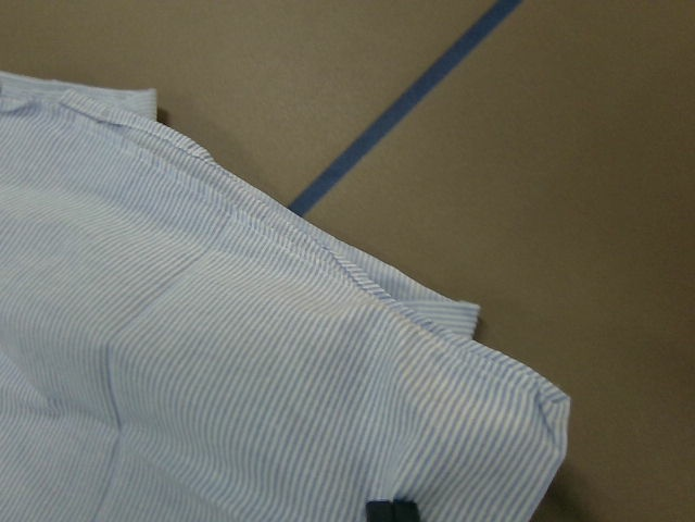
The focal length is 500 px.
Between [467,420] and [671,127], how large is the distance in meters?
0.166

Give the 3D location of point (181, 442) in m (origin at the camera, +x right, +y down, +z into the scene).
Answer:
(-0.068, 0.074, 0.203)

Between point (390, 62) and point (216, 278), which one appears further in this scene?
point (390, 62)

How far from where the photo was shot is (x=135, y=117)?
26.3cm

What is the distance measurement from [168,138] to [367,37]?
0.116 metres

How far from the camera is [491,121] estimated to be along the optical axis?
9.42 inches

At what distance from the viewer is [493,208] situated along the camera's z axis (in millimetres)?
227

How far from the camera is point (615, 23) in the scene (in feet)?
0.792

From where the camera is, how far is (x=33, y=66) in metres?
0.306

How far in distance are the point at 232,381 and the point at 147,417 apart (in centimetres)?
4.4

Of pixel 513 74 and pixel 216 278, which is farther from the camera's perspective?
pixel 513 74

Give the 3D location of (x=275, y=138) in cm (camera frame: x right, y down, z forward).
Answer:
(-3.8, -6.2, 25.9)

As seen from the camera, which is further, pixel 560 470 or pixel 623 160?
pixel 623 160

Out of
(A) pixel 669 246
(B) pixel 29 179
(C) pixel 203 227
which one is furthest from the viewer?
(B) pixel 29 179

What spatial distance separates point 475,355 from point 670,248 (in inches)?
4.07

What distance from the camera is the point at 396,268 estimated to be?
8.97 inches

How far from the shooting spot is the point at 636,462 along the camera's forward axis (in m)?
0.190

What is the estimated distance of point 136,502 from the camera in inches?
8.20

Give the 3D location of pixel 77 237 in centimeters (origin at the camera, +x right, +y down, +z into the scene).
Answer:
(-13.2, -1.1, 24.3)

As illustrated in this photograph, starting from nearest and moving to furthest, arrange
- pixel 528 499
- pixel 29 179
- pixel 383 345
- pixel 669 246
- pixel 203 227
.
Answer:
pixel 528 499, pixel 383 345, pixel 669 246, pixel 203 227, pixel 29 179

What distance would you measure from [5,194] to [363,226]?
196mm

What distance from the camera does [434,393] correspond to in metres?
0.162

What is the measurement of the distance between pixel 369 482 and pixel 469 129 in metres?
0.162
